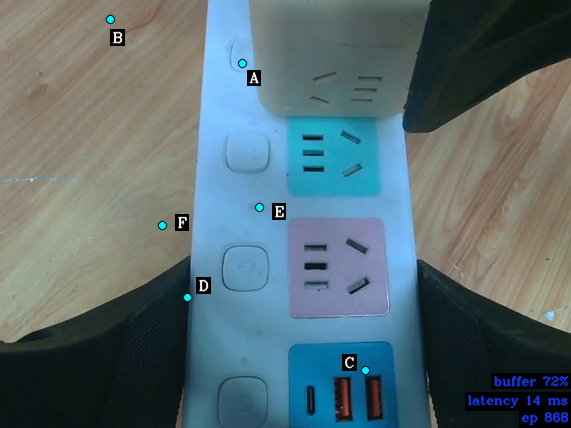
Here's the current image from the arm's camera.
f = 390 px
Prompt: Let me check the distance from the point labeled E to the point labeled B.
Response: ~0.132 metres

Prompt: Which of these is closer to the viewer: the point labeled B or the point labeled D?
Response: the point labeled D

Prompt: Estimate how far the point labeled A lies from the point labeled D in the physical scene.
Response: ~0.090 metres

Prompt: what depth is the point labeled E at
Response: ~0.135 metres

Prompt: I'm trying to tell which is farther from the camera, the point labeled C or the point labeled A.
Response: the point labeled A

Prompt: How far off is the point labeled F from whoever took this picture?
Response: ~0.163 metres

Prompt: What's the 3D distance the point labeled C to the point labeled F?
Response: ~0.098 metres

